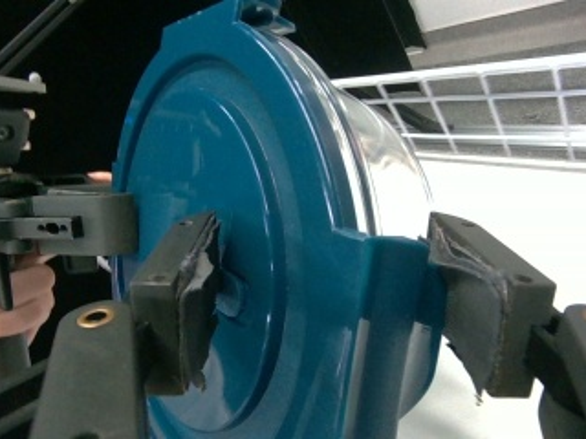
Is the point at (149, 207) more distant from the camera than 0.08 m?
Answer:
Yes
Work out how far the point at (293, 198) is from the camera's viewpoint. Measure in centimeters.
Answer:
Approximately 8.2 cm
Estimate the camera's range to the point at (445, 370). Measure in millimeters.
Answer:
Approximately 326 mm
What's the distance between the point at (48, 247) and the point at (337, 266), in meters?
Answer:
Approximately 0.142 m
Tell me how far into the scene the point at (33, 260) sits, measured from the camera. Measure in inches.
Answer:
Approximately 8.8 in
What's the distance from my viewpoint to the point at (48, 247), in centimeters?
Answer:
Approximately 16.3 cm
